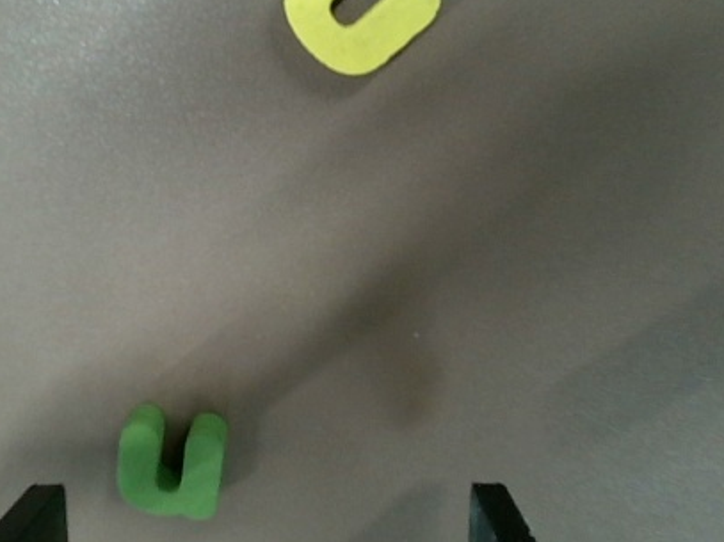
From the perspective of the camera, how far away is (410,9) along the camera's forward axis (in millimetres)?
121

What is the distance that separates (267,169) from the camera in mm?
137

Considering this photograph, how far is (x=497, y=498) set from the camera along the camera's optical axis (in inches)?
5.68

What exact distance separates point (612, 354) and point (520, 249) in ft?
0.109

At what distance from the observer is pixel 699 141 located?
0.140 meters

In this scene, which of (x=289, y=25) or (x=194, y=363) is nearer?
(x=289, y=25)

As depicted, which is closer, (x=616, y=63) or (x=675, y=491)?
(x=616, y=63)

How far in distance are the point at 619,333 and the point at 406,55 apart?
7.6 centimetres

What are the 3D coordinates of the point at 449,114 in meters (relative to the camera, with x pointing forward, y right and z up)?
(0.135, 0.017, 0.031)

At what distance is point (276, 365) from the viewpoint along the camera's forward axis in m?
0.153

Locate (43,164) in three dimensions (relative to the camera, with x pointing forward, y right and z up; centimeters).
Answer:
(13.3, -6.4, 2.1)

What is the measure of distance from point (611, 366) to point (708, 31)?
0.072 meters

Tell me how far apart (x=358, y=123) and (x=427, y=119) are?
0.014 m

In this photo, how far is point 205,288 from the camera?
145mm

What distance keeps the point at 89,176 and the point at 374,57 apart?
0.202 ft

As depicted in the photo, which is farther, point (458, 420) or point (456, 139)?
point (458, 420)

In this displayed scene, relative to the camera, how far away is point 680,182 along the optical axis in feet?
0.468

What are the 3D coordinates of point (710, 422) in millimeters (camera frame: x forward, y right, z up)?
(164, 79, -34)

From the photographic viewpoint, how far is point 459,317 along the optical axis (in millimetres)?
151

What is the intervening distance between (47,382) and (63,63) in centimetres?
7.1

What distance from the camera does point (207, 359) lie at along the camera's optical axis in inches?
5.96
